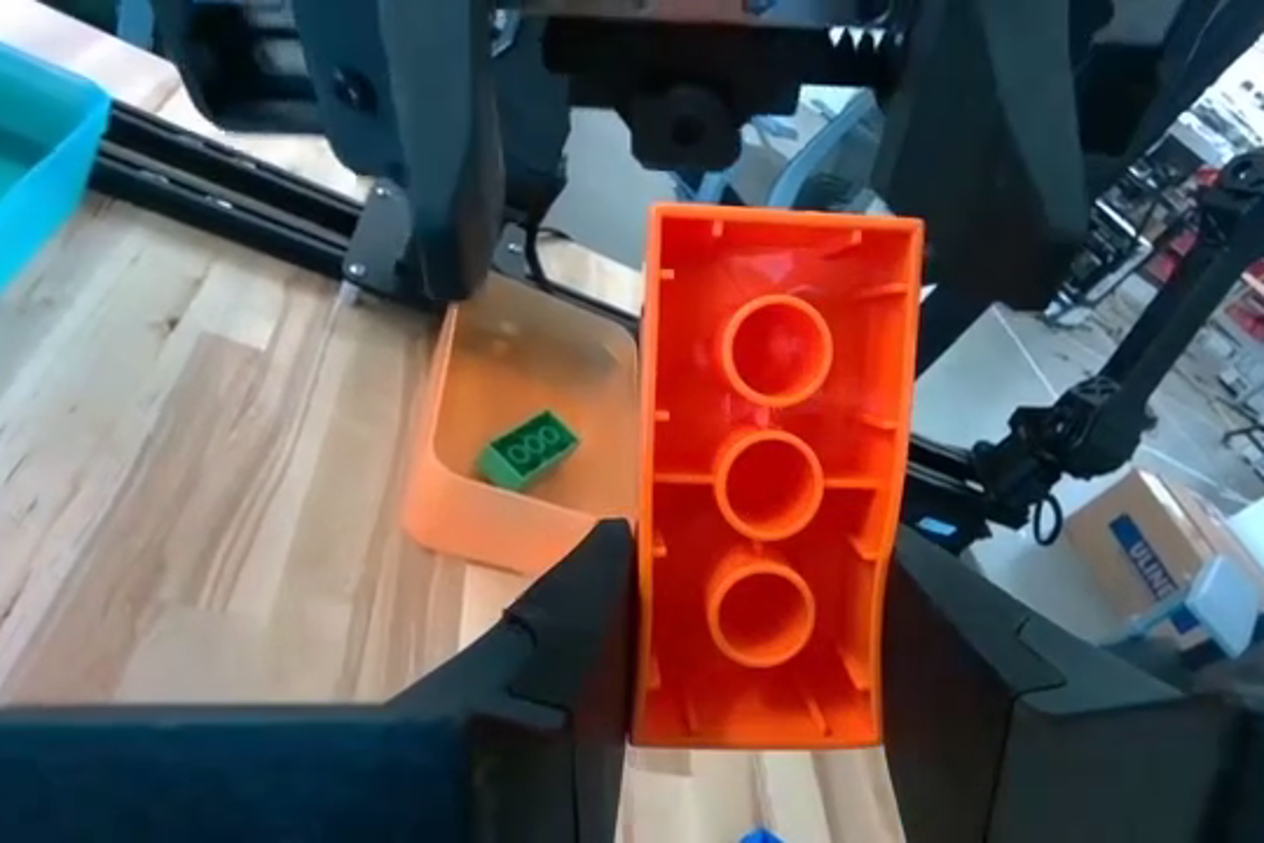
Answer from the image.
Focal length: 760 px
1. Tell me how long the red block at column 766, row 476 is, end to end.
6.4 centimeters.
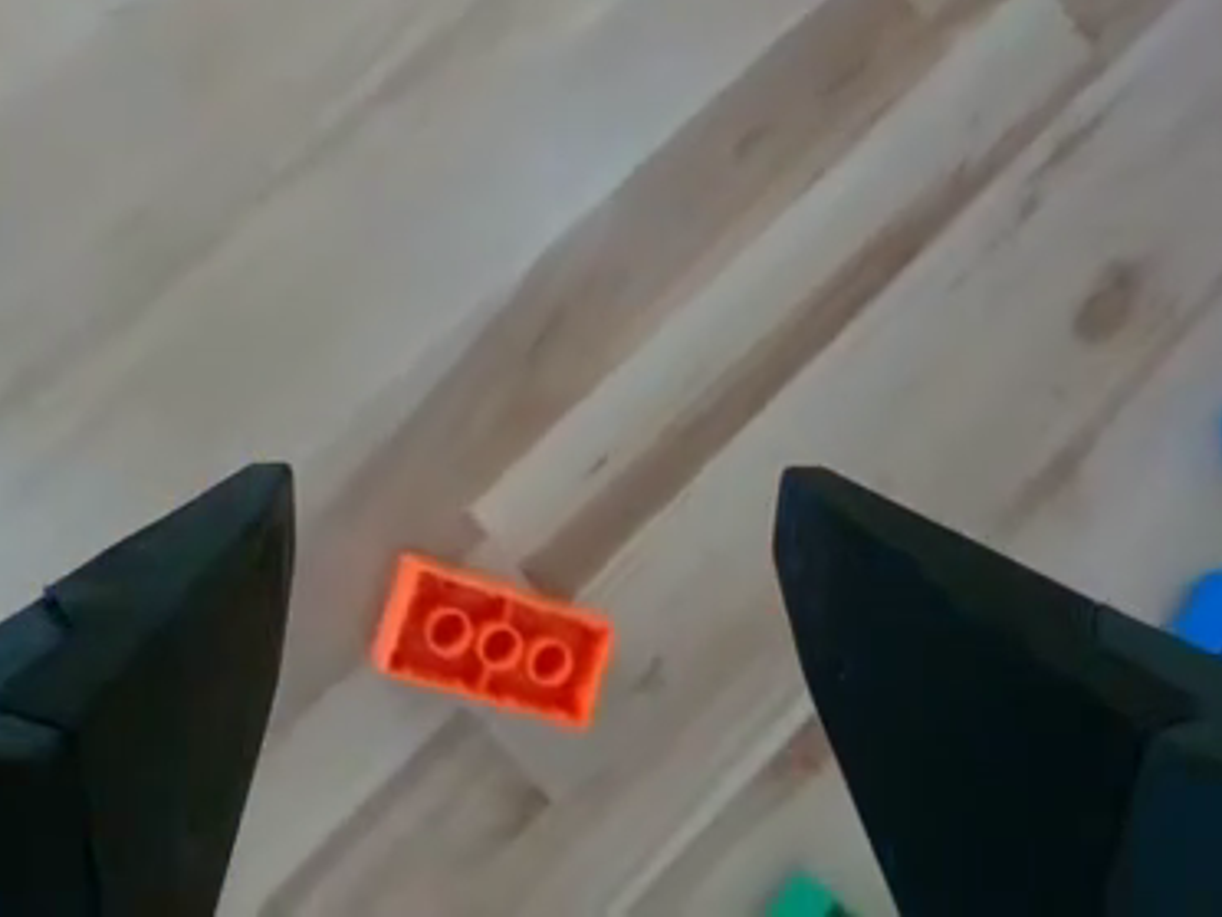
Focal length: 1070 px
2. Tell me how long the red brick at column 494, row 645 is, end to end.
7.0 centimeters.
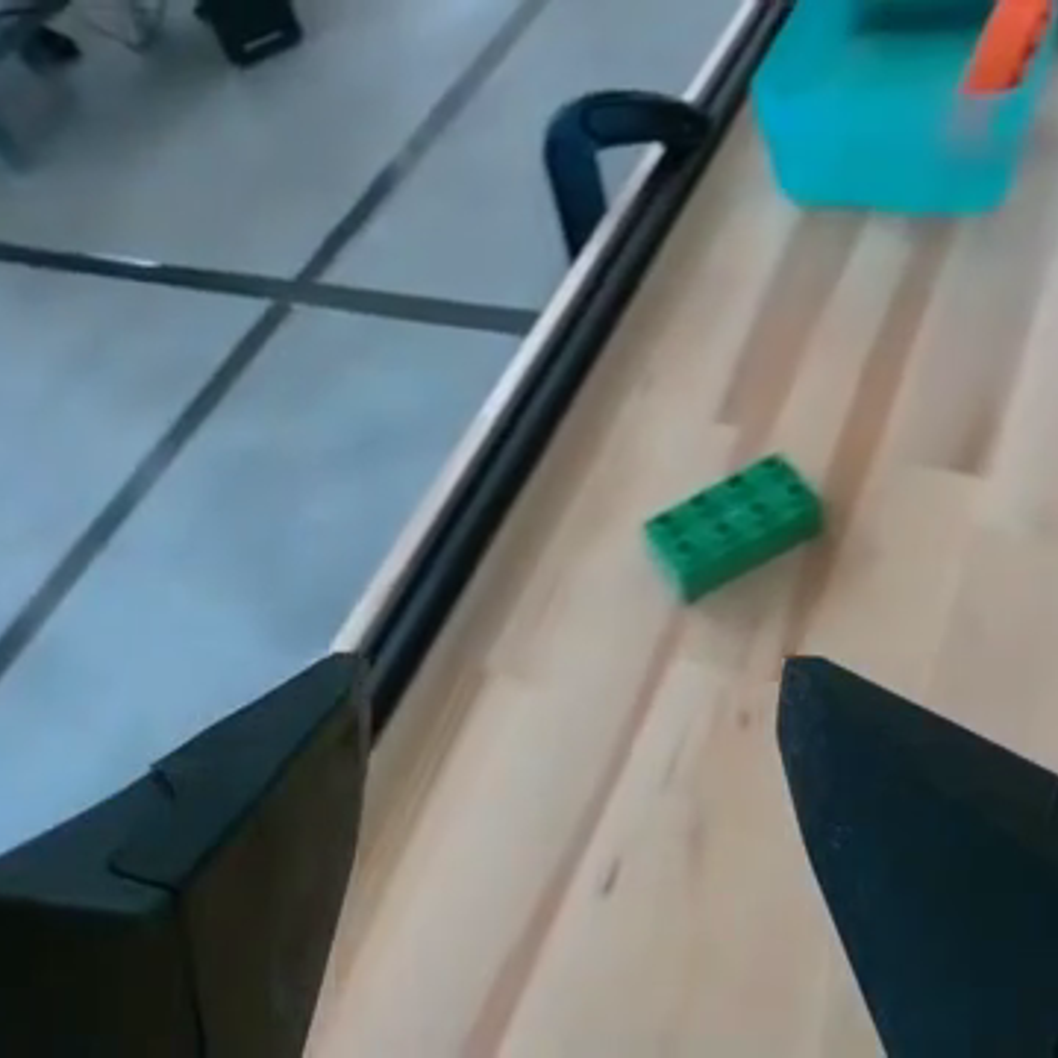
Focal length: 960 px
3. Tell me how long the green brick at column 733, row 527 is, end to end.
6.8 centimeters.
